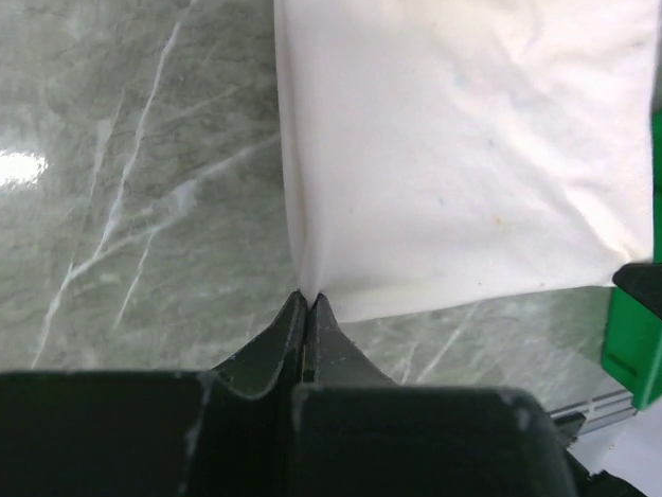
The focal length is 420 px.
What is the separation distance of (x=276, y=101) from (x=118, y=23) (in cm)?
7.2

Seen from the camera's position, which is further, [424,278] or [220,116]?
[424,278]

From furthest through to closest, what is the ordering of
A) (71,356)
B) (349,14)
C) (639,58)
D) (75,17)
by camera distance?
(639,58)
(71,356)
(349,14)
(75,17)

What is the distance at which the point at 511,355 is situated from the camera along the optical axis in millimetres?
417

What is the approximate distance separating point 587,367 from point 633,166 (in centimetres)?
35.9

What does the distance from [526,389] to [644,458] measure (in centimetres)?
40.7

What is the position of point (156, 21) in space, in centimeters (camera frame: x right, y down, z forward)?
(-7.0, -9.1, 16.5)

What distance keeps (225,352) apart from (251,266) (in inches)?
2.43

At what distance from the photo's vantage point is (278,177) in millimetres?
219

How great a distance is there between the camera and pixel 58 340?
207 mm

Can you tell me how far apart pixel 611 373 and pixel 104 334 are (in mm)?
559

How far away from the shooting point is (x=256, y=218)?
22.5 centimetres

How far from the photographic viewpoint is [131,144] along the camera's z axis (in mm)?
182

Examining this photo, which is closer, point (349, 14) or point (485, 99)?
point (349, 14)

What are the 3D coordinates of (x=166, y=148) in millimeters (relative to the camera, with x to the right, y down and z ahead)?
(-75, -46, 189)

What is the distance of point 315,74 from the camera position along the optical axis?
185 millimetres

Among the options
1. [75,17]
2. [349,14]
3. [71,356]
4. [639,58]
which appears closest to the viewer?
[75,17]

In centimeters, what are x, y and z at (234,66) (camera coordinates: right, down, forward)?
(-4.3, -8.2, 18.5)

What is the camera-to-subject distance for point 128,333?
0.22 meters

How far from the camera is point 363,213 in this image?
200mm

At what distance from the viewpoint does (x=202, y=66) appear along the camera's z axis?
180 millimetres

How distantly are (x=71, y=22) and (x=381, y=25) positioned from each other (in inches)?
4.94

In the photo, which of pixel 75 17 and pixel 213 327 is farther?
pixel 213 327
